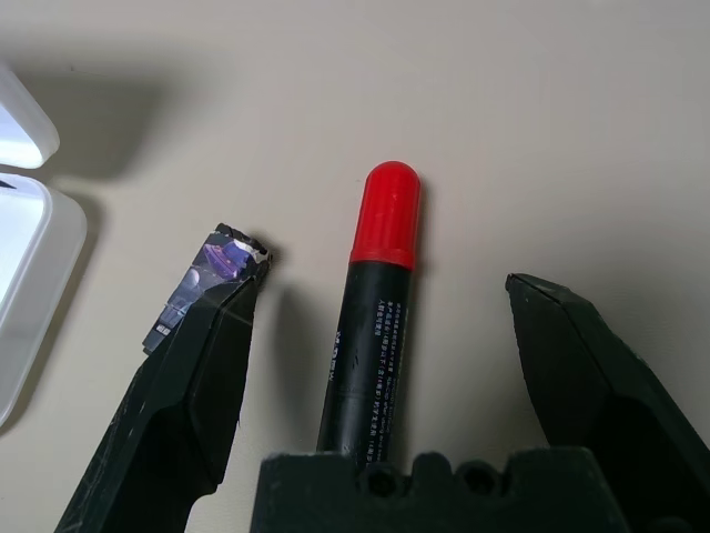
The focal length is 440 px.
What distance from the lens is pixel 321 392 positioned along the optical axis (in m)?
0.118

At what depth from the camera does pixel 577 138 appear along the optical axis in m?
0.128

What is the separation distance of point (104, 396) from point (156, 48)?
131mm

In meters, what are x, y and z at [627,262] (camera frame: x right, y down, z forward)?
(0.074, -0.001, 0.115)

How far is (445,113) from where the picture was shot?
5.46 inches

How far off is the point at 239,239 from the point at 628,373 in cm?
9.4

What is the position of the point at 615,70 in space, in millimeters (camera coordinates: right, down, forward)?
(83, -60, 133)

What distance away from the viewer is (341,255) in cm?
12.9

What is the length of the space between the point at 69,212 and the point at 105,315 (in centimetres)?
3.6

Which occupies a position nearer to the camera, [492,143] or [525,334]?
[525,334]

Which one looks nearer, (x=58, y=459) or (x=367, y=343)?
(x=367, y=343)

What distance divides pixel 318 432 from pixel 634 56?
0.146 metres

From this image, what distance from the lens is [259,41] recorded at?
162mm

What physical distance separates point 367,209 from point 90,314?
9.4 cm

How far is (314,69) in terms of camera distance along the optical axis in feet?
0.502

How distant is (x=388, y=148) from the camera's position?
0.138 metres

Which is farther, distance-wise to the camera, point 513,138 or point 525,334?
point 513,138

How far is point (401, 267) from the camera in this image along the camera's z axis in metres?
0.111

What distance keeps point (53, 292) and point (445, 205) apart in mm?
124

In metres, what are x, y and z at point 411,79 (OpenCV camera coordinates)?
(0.021, -0.062, 0.145)

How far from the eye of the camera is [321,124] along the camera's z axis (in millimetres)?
145

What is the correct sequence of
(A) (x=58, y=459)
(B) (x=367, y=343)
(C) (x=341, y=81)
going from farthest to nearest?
1. (C) (x=341, y=81)
2. (A) (x=58, y=459)
3. (B) (x=367, y=343)

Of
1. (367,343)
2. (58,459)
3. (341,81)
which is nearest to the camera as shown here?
(367,343)
